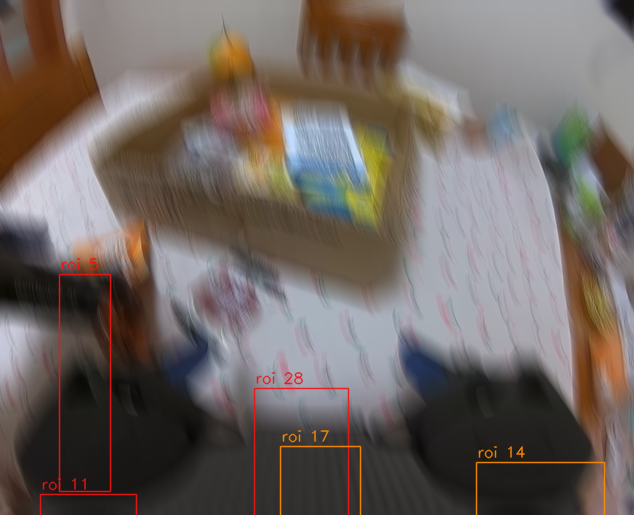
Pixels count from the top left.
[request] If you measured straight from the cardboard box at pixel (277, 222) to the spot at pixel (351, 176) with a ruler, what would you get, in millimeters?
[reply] 106
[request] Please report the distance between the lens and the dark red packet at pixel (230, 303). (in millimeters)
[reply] 208
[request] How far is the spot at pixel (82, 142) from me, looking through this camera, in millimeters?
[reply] 323
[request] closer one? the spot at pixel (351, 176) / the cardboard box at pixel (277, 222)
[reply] cardboard box at pixel (277, 222)
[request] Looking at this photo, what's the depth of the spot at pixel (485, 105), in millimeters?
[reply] 938
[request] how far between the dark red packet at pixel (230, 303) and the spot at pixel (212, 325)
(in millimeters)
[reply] 21
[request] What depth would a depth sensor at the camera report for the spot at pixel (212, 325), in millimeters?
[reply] 199
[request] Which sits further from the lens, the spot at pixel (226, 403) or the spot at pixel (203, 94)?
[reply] spot at pixel (203, 94)
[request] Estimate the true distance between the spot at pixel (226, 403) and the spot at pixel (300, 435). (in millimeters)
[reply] 141
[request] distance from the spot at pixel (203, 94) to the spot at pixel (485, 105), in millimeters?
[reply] 1200
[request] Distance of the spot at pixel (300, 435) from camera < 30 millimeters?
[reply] no
